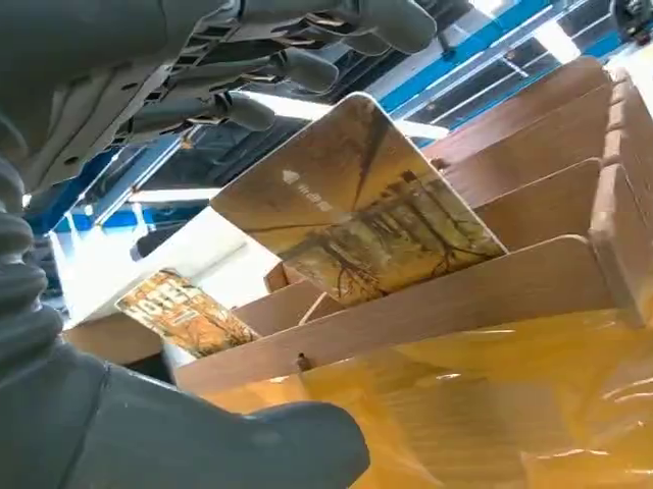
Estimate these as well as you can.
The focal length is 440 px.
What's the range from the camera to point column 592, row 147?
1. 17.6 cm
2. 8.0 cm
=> 1
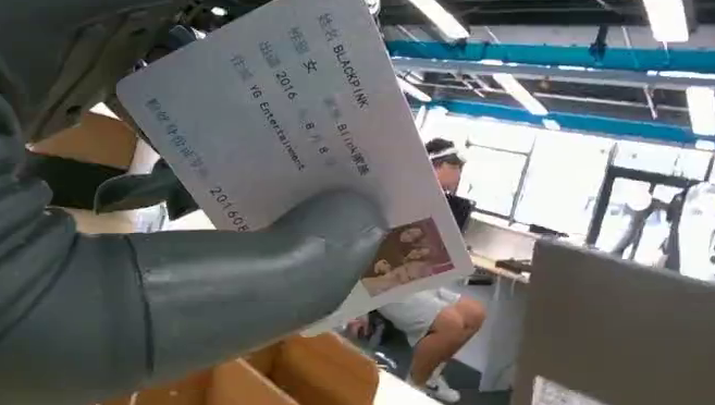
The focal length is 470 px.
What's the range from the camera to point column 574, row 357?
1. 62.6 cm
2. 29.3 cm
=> 2
